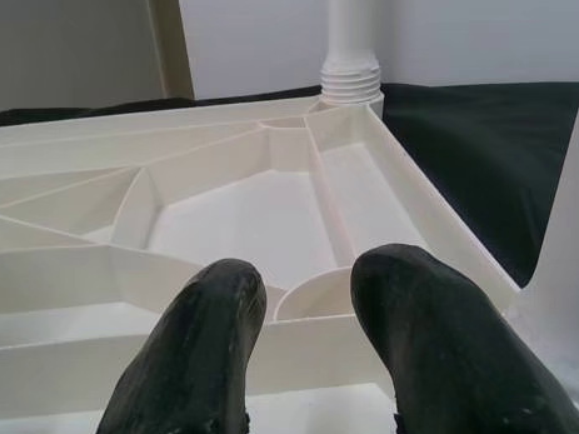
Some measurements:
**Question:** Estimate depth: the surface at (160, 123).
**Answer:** About 0.399 m.

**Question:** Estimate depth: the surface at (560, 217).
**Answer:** About 0.116 m.

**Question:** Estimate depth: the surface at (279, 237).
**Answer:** About 0.294 m.

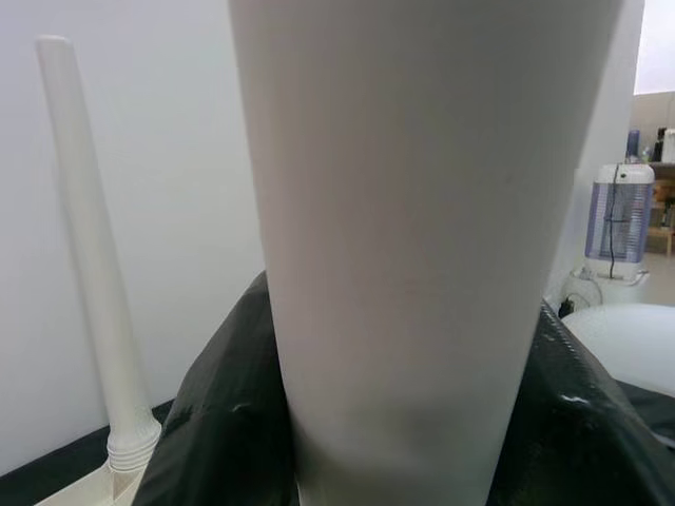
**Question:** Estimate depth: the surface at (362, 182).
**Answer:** About 0.051 m.

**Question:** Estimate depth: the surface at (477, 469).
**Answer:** About 0.060 m.

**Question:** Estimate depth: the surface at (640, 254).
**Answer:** About 0.865 m.

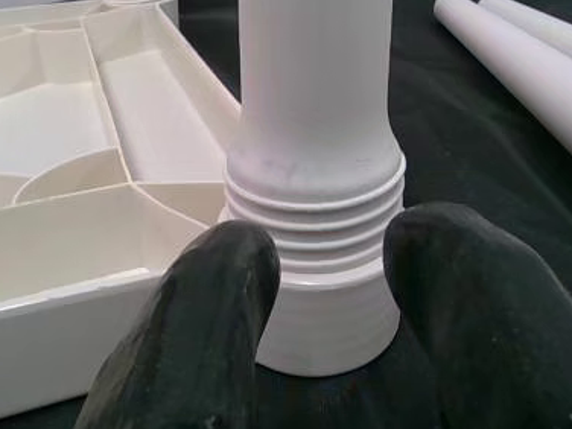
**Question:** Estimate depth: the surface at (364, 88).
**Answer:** About 0.129 m.

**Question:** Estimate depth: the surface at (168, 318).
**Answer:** About 0.068 m.

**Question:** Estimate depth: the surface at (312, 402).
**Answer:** About 0.153 m.

